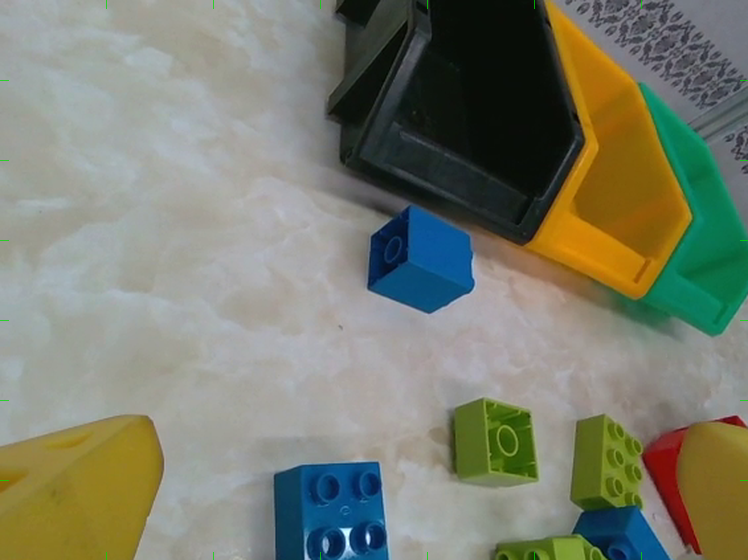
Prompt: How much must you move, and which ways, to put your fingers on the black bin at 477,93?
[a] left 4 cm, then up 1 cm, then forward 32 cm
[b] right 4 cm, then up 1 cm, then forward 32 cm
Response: [b]

